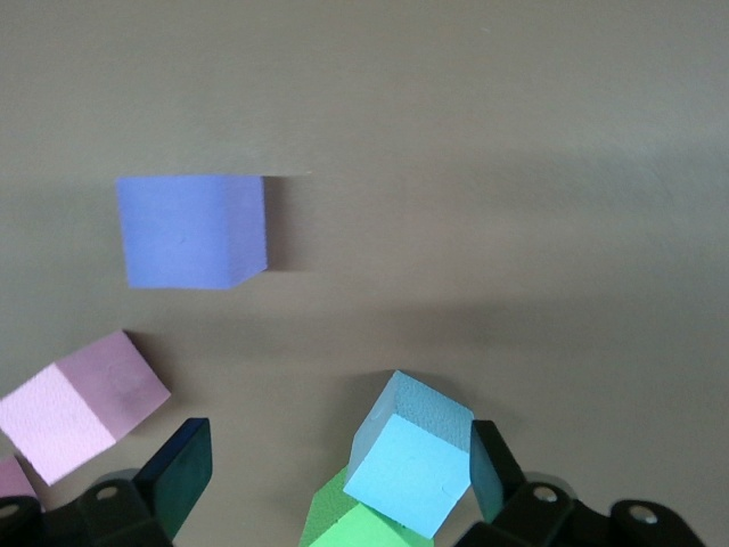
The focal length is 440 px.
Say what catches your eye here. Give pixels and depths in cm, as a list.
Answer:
- loose light blue block (410, 457): 24.7 cm

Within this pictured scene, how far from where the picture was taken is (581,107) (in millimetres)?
254

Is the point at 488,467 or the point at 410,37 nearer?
the point at 488,467

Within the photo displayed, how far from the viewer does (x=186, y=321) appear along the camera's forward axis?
1.012ft

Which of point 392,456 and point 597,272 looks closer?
point 392,456

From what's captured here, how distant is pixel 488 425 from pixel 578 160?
187 millimetres

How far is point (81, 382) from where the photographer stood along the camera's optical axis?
10.36 inches

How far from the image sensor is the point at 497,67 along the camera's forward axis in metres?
0.254

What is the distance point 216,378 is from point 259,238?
111mm

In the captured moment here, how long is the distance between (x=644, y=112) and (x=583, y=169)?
4.4 centimetres

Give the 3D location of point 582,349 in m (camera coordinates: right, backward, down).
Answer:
(0.138, -0.283, 0.046)

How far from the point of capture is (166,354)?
0.316 metres

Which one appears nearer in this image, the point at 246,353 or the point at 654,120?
the point at 654,120

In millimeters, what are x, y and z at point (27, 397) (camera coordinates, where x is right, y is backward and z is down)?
(-203, -261, 71)

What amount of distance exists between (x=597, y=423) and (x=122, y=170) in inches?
14.08

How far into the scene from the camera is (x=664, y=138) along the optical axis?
253mm

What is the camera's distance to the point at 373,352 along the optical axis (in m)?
0.299

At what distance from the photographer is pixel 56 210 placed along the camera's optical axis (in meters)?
0.301
